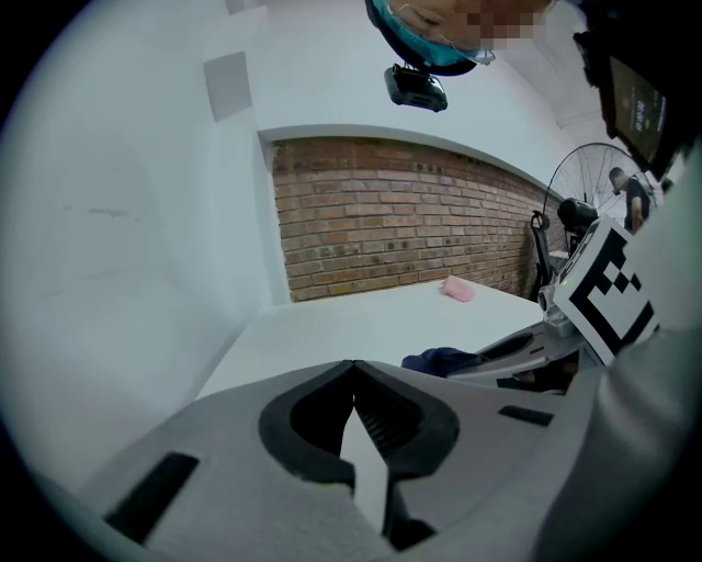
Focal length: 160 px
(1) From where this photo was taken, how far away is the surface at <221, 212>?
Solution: 16.9 inches
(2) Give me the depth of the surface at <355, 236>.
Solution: 30.1 inches
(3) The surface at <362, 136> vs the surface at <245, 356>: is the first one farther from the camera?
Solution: yep
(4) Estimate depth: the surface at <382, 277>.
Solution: 32.3 inches
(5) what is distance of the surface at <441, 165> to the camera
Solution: 32.6 inches
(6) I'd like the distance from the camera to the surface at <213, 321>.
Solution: 15.6 inches
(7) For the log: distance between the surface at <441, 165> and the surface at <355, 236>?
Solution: 29.3 inches
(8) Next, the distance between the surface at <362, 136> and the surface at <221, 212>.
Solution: 26.2 inches
